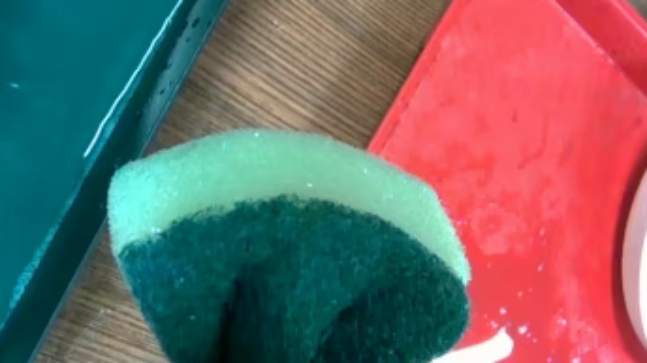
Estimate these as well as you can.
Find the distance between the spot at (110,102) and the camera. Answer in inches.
approximately 8.1 inches
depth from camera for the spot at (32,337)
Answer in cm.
approximately 17.8 centimetres
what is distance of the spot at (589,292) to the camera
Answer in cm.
approximately 31.3 centimetres
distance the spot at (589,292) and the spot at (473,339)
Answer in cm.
approximately 7.0 centimetres
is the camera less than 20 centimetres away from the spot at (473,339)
no
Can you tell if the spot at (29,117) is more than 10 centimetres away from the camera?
yes
